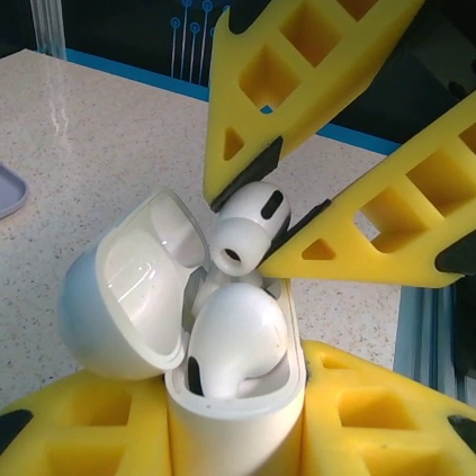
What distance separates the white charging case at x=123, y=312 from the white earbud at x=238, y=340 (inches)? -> Estimated: 0.7 in.
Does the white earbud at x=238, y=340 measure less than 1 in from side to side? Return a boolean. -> True
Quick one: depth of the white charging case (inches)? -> It's about 2.3 in away.
